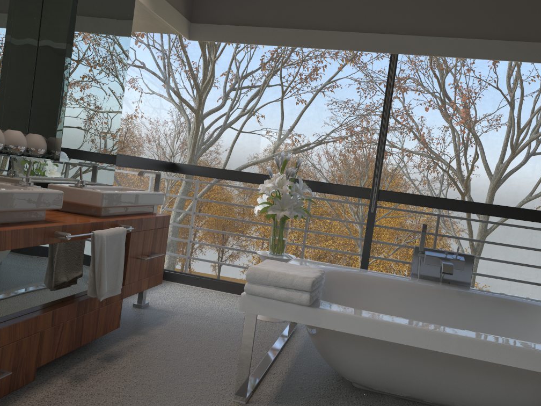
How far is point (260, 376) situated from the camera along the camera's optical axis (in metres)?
2.49

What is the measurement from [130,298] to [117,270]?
1211mm

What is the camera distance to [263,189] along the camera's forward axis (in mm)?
3488

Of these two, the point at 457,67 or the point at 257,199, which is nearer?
the point at 257,199

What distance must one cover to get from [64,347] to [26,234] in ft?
2.22

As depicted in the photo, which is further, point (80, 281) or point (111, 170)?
point (111, 170)

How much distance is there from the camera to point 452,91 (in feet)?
18.4

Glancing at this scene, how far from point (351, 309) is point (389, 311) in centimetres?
103

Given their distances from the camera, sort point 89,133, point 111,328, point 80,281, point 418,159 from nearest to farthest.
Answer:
1. point 80,281
2. point 111,328
3. point 89,133
4. point 418,159

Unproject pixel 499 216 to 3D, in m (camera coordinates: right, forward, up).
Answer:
(1.78, 3.70, -0.10)

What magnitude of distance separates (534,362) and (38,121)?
2.81 metres

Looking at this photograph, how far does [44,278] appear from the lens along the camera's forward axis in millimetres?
2190

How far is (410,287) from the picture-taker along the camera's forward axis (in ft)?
10.2

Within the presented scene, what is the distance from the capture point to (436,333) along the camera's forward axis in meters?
2.00

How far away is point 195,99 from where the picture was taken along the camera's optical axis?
19.1 m

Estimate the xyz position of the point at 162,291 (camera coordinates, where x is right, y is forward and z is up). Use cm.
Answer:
(-90, 396, -74)

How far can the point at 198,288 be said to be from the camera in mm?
4257

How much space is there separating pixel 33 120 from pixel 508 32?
3.43 m

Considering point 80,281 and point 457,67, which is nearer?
point 80,281

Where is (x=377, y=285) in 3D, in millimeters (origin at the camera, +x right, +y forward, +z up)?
(708, 3156, -548)

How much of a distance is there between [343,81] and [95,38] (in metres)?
3.81

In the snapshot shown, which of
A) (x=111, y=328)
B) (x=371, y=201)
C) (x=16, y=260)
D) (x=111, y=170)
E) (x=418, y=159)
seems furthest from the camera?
(x=418, y=159)

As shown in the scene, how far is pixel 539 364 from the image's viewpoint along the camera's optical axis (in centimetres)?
191
